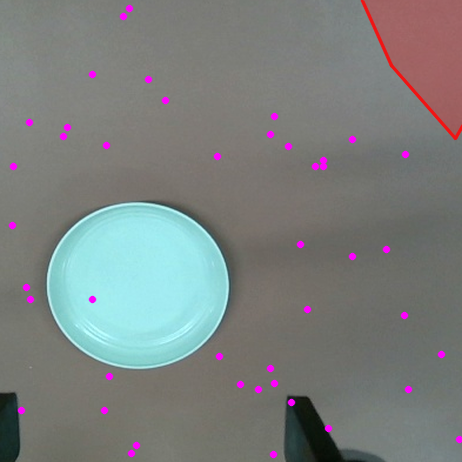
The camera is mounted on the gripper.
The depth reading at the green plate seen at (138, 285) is 520 mm.
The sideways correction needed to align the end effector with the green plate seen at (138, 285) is 41 mm to the left.
